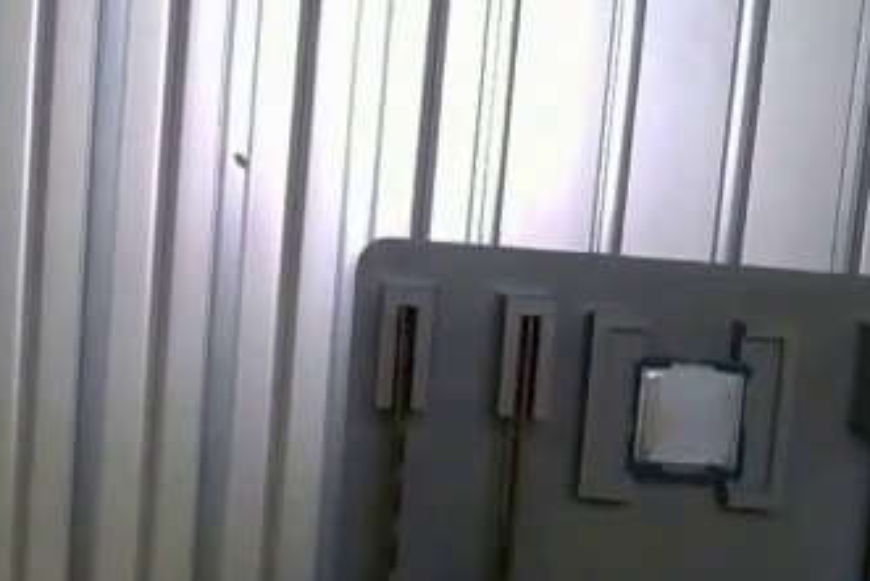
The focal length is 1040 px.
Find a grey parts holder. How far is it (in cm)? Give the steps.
Position in the image: (503, 527)
Opposite edges: (340, 501), (867, 544)
Size in pixels = √((867 - 340)² + (544 - 501)²) = 529 px
Actual size ≈ 17.0 cm
Depth = focal length · actual size / size in pixels = 1040 · 17.0 / 529 = 33.4 cm
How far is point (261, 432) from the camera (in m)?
0.332
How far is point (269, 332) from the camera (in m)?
0.328
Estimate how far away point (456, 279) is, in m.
0.319
